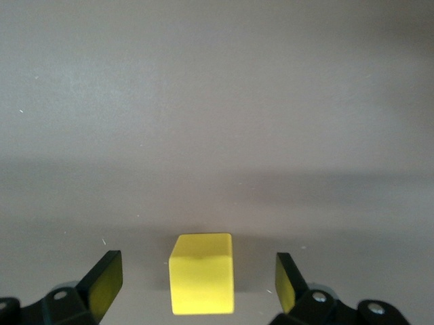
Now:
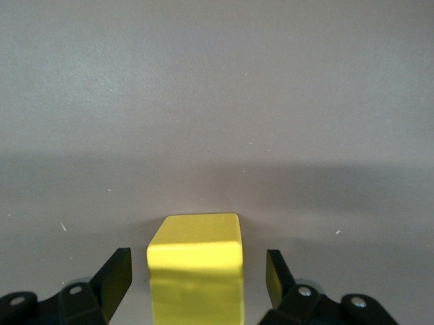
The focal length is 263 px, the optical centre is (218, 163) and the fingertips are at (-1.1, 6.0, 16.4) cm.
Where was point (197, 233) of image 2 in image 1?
[202, 248]
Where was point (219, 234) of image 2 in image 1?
[216, 249]
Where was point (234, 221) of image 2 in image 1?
[227, 239]
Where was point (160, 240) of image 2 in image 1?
[177, 253]
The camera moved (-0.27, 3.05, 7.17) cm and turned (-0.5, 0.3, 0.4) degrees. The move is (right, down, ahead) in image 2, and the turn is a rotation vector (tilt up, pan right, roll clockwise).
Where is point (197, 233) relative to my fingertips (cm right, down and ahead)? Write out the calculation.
Match in image 1: (202, 248)
Lens distortion: small
With the camera's turn undone = (202, 248) rotated by (0.5, -0.3, -0.4) degrees = (201, 246)
Disparity in y = 246 − 233 = 13 px
Pixels from centre = 246 − 163 = 83 px
Depth = (focal length × move down − pixels from centre × move ahead) / disparity = (263 × 3.05 − 83 × 7.17) / 13 = (802.15 − 595.11) / 13 = 207.04 / 13 = 15.9 cm
Right of the camera = (x − centre x) × depth / focal length = (197 − 218) × 15.9 / 263 = -1.3 cm
Down from the camera = (y − centre y) × depth / focal length = (233 − 163) × 15.9 / 263 = 4.2 cm
Offset = (right, down, depth) − fingertips = (-1.3, 4.2, 15.9) − (-1.1, 6.0, 16.4) = (-0.2, -1.8, -0.5) cm
Would closing now pinch that exact spot? maybe
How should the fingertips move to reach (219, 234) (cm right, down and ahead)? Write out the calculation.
Match in image 1: (216, 249)
Lens distortion: small, but the point shifts too little to triangulate reliably
Estimated depth ≈ 14.9 cm
Right of the camera = (x − centre x) × depth / focal length = (219 − 218) × 14.9 / 263 = 0.1 cm
Down from the camera = (y − centre y) × depth / focal length = (234 − 163) × 14.9 / 263 = 4.0 cm
Offset = (right, down, depth) − fingertips = (0.1, 4.0, 14.9) − (-1.1, 6.0, 16.4) = (1.2, -2.0, -1.5) cm
Would closing now pinch that exact spot? no
